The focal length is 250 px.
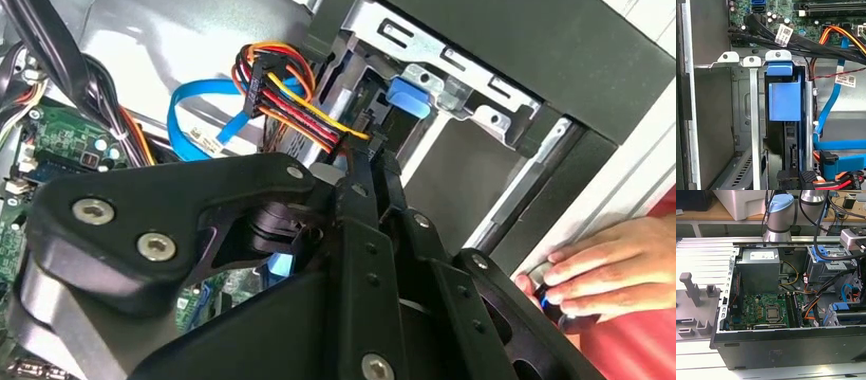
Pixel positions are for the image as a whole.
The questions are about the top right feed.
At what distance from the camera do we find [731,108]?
32.6 cm

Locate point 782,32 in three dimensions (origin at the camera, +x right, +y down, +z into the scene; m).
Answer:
(0.011, -0.058, 0.227)

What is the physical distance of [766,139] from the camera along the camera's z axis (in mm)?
177

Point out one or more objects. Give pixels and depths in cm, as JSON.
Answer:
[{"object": "metal drive cage", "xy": [755, 127], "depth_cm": 17.5}]

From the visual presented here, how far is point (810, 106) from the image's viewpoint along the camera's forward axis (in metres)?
0.18

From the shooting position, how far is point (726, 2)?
288 mm

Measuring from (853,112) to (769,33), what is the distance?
0.520ft

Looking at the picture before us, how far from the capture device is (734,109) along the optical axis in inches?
13.08

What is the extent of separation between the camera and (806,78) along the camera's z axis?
17.7 centimetres

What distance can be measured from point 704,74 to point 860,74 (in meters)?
0.19

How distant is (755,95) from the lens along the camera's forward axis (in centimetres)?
17.2

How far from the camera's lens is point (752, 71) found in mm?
169

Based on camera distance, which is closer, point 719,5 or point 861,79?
point 719,5

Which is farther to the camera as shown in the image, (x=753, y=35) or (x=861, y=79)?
(x=861, y=79)

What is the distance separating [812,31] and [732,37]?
0.10 meters

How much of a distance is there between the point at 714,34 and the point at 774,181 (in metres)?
0.16

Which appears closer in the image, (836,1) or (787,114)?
(787,114)

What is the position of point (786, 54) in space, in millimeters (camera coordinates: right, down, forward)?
(11, -26, 161)
